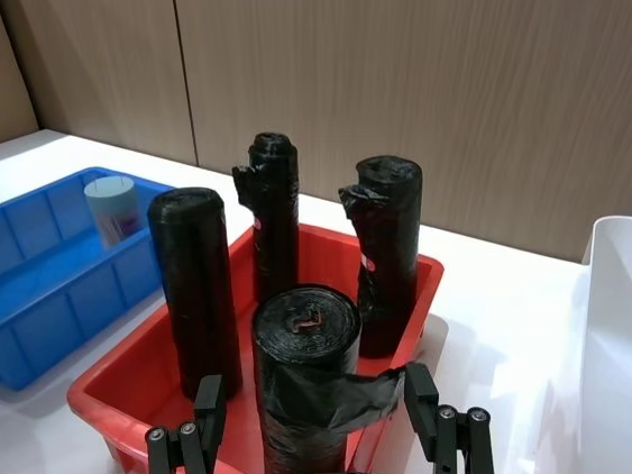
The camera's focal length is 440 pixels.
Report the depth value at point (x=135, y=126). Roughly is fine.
about 0.73 m
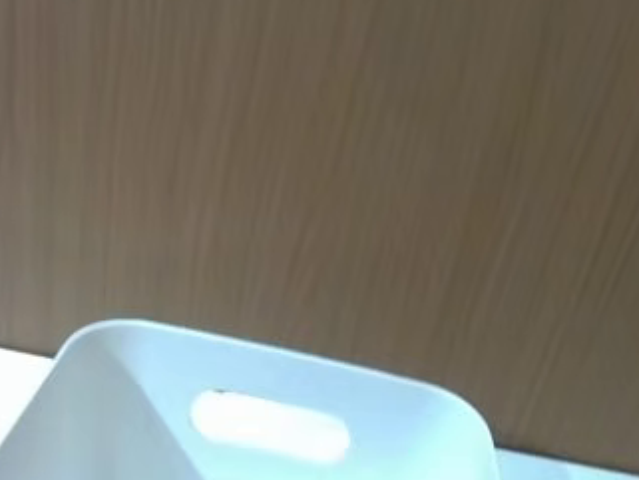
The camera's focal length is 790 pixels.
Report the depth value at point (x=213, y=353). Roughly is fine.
about 0.37 m
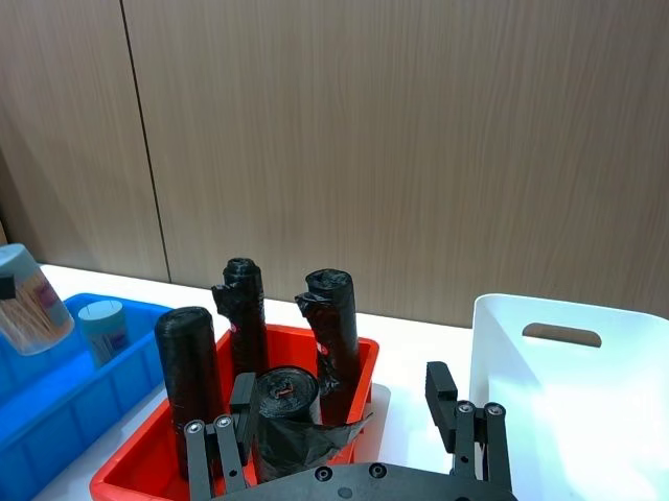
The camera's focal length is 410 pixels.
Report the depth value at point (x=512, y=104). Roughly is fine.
about 0.49 m
